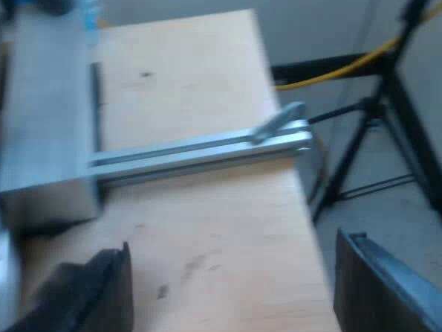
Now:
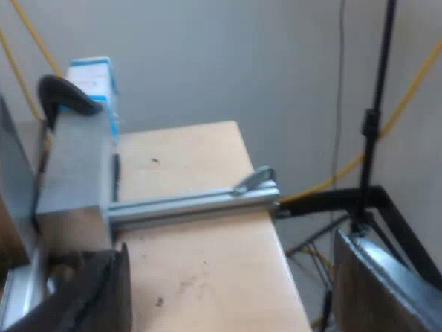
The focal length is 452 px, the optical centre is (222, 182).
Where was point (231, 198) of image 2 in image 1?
[248, 146]
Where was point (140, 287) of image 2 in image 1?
[138, 271]
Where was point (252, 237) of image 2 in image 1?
[271, 200]
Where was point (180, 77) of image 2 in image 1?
out of view
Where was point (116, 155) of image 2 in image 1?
[94, 66]
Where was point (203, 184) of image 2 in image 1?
[209, 116]
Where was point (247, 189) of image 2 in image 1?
[269, 134]
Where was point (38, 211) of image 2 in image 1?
[1, 188]
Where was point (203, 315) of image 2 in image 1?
[216, 312]
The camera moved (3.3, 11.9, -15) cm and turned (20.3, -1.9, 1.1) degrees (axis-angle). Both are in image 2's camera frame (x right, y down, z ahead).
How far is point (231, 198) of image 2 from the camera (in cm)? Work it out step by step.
Match in image 1: (248, 146)
Lens distortion: small
Without the rotation = (248, 146) rotated by (-20.3, 1.9, -1.1) degrees = (265, 309)
Disparity in y = 309 - 198 = 111 px
Pixels from centre = 309 - 182 = 127 px
Depth = (focal length * move down - pixels from centre * move ahead) / disparity = (452 * 11.9 - 127 * (-15)) / 111 = (5378.8 - (-1905)) / 111 = 7283.8 / 111 = 65.6 cm
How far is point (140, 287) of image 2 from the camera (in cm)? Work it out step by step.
Match in image 1: (138, 271)
Lens distortion: small
Without the rotation = (138, 271) rotated by (-20.3, 1.9, -1.1) degrees = (146, 459)
Disparity in y = 459 - 287 = 172 px
Pixels from centre = 459 - 182 = 277 px
Depth = (focal length * move down - pixels from centre * move ahead) / disparity = (452 * 11.9 - 277 * (-15)) / 172 = (5378.8 - (-4155)) / 172 = 9533.8 / 172 = 55.4 cm
